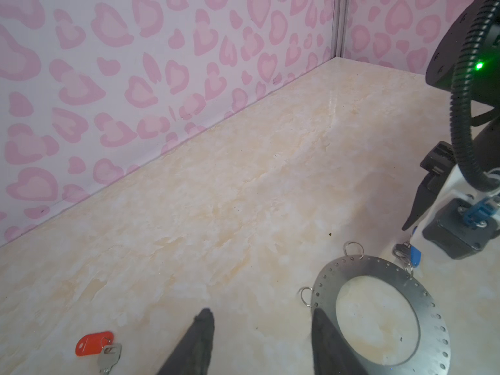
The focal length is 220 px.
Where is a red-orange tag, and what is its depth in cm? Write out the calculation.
Position in the image: (91, 343)
Opposite edges: (75, 347), (113, 340)
Size in pixels = √((113 - 75)² + (347 - 340)²) = 39 px
Physical size ≈ 5.0 cm
Distance from the camera = focal length · physical size / size in pixels = 220 · 5.0 / 39 = 28.2 cm
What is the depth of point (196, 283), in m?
0.310
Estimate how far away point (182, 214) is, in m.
0.397
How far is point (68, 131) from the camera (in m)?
0.427
